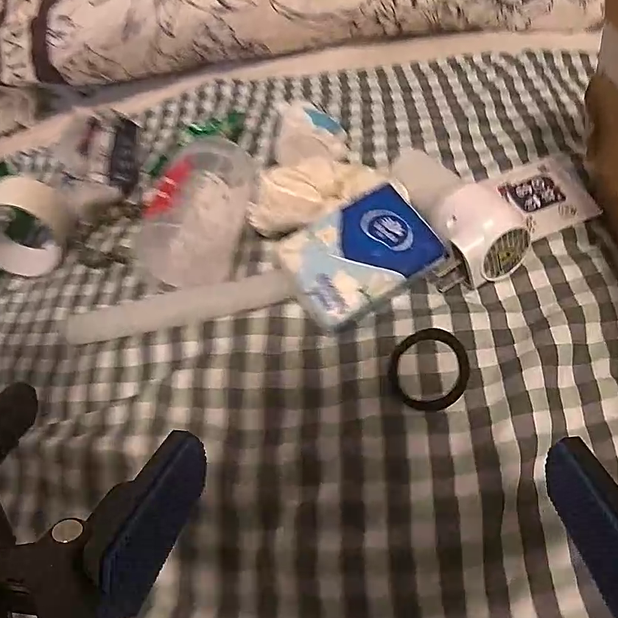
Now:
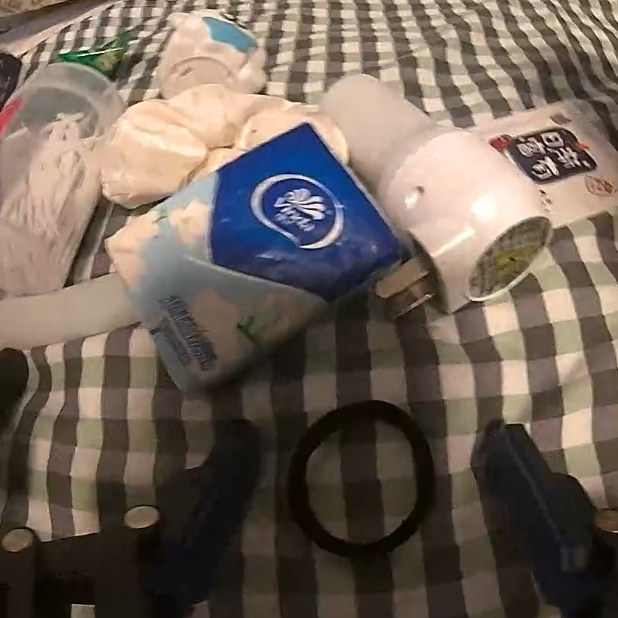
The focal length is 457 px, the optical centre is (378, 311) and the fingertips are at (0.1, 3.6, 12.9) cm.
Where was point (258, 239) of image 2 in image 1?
[368, 245]
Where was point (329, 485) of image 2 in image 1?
[411, 375]
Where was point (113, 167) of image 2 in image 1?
[265, 206]
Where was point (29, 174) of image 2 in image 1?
[198, 210]
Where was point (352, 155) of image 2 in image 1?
[412, 200]
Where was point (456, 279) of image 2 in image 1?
[476, 265]
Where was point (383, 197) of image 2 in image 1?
[433, 221]
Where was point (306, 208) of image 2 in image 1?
[392, 229]
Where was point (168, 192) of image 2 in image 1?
[304, 222]
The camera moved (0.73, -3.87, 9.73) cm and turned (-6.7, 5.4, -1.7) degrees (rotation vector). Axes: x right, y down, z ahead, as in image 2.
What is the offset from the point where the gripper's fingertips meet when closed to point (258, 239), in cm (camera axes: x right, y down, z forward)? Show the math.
Match in image 1: (368, 245)
Lens distortion: small
Corrected for the turn = (368, 245) rotated by (6.7, -5.4, 1.7) degrees = (327, 188)
Disparity in x = 327 − 258 = 69 px
Pixels from centre = 327 − 378 = -51 px
Depth = (focal length × move right − pixels from centre × move ahead) / disparity = (457 × 0.73 − (-51) × 9.73) / 69 = (333.61 − (-496.23)) / 69 = 829.84 / 69 = 12.0 cm
Right of the camera = (x − centre x) × depth / focal length = (258 − 378) × 12.0 / 457 = -3.2 cm
Down from the camera = (y − centre y) × depth / focal length = (239 − 311) × 12.0 / 457 = -1.9 cm
From the fingertips = (right, down, depth) − fingertips = (-3.2, -1.9, 12.0) − (0.1, 3.6, 12.9) = (-3.3, -5.5, -0.9) cm
If I closed now, would that point be between the fingertips? no
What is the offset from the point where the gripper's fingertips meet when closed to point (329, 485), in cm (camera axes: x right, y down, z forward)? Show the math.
Match in image 1: (411, 375)
Lens distortion: small
Corrected for the turn = (411, 375) rotated by (6.7, -5.4, 1.7) degrees = (367, 321)
Disparity in y = 321 − 485 = -164 px
Pixels from centre = 321 − 311 = 10 px
Depth = (focal length × move down − pixels from centre × move ahead) / disparity = (457 × (-3.87) − 10 × 9.73) / (-164) = (-1768.59 − 97.3) / (-164) = -1865.89 / (-164) = 11.4 cm
Right of the camera ≈ -1.3 cm
Down from the camera ≈ 4.6 cm
From the fingertips = (right, down, depth) − fingertips = (-1.3, 4.6, 11.4) − (0.1, 3.6, 12.9) = (-1.4, 1.0, -1.5) cm
If I closed now, would that point be between the fingertips? yes
